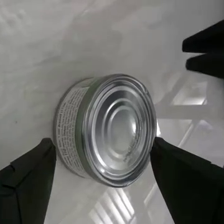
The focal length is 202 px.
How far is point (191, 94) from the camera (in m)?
0.286
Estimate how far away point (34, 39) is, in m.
0.137
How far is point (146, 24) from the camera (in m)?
0.217
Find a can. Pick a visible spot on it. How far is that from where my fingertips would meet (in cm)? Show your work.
Where the fingertips would meet: pixel (102, 149), depth ≈ 11.0 cm
Can: pixel (110, 130), depth ≈ 13.5 cm
Ahead = object depth - fingertip depth = 13.5 - 11.0 = 2.5 cm
Right of the fingertips ≈ 0.8 cm
Down from the fingertips ≈ -0.8 cm
Total distance = sqrt(ahead^2 + right^2 + down^2) = sqrt(2.5^2 + 0.8^2 + (-0.8)^2) = 2.7 cm
